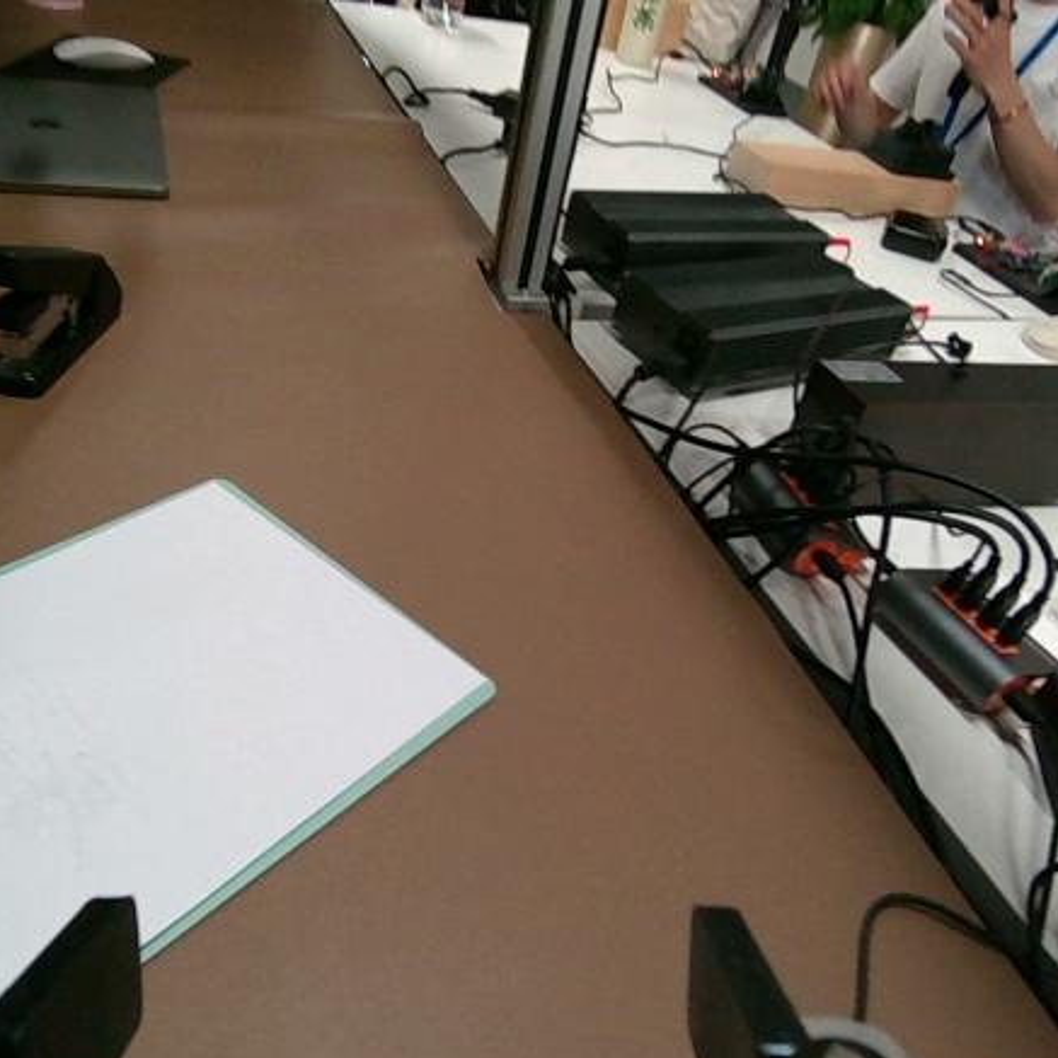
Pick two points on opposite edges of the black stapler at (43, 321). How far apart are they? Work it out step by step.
Physical size ≈ 8.9 cm
Edges: (43, 248), (43, 393)
Size in the image = 393 − 248 = 145 px
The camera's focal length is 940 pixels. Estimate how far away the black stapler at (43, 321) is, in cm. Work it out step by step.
Distance from the camera = focal length × physical size ÷ size in the image = 940 × 8.9 ÷ 145 = 57.7 cm
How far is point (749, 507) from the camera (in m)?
0.608
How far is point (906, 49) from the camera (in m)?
1.469
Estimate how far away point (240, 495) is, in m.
0.548
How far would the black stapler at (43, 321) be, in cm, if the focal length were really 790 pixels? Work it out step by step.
Distance from the camera = focal length × physical size ÷ size in the image = 790 × 8.9 ÷ 145 = 48.5 cm
